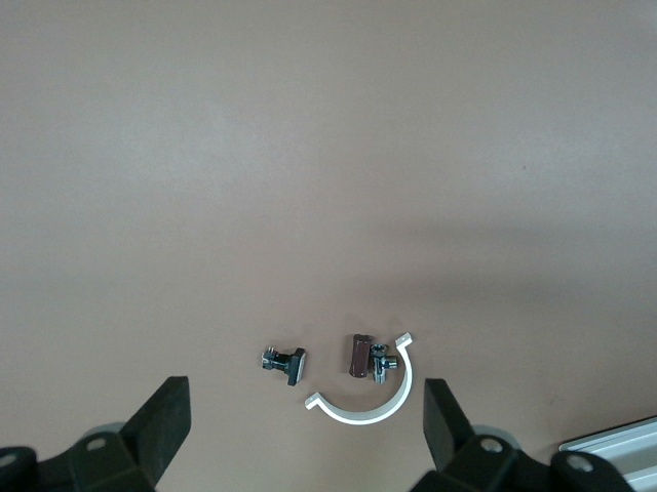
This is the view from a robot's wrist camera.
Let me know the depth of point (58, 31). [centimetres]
55.3
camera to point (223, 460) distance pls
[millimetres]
662
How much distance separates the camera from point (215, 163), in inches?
23.0
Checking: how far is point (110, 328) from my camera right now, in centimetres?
62.4
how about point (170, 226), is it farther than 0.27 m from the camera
Yes
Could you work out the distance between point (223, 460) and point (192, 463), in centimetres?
5.2
